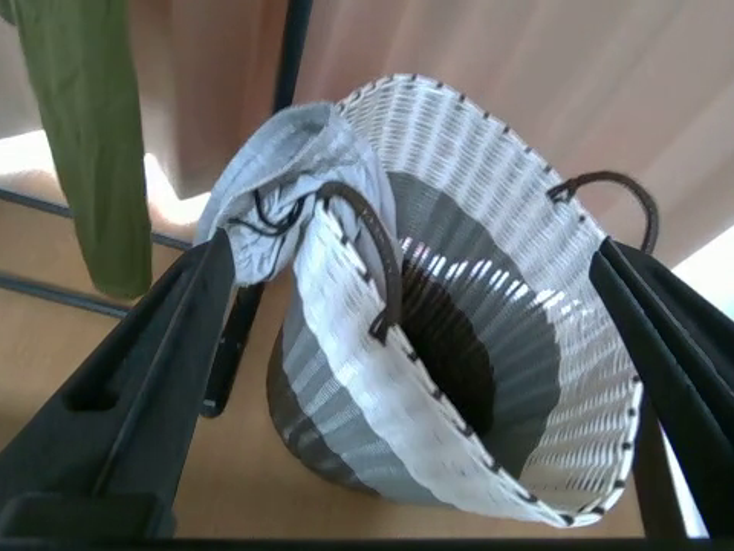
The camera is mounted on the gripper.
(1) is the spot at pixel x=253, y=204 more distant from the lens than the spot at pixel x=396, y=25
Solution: no
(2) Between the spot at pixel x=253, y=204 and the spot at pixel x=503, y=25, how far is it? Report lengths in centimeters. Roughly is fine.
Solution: about 50 cm
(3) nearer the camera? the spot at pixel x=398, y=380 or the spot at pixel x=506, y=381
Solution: the spot at pixel x=398, y=380
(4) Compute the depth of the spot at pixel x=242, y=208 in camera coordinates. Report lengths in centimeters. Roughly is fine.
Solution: about 46 cm
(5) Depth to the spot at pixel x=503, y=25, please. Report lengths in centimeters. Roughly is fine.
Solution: about 71 cm
